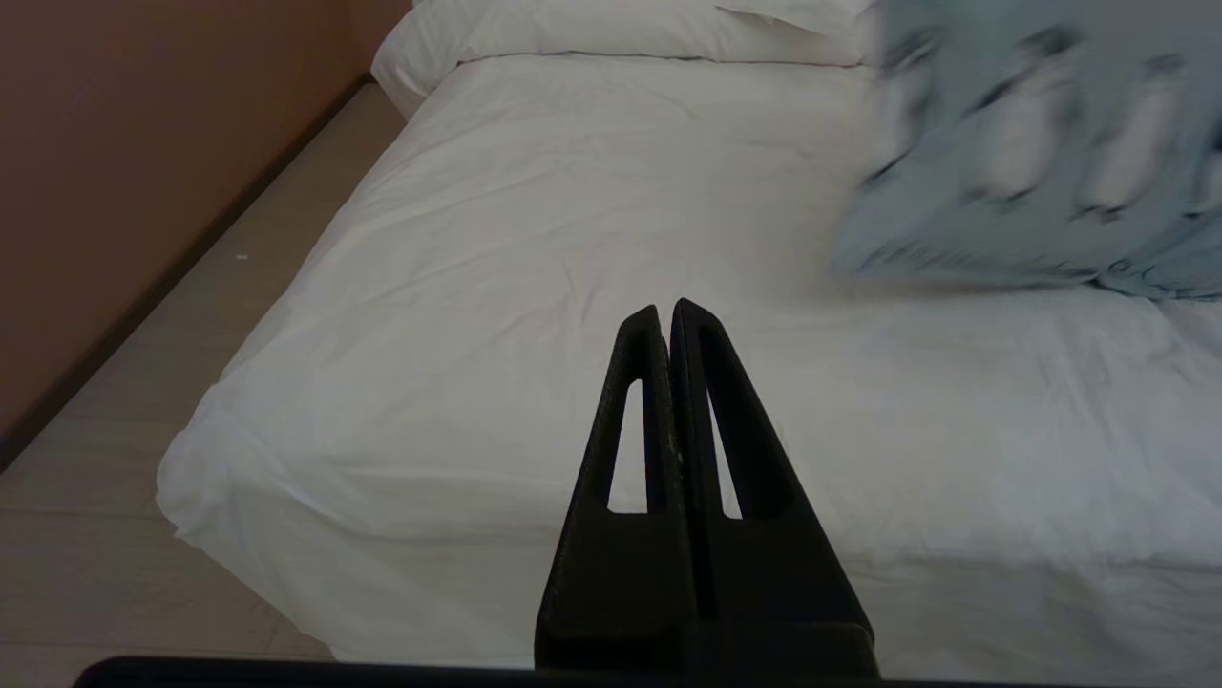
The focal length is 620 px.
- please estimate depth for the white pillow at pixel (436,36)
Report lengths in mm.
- 1030 mm
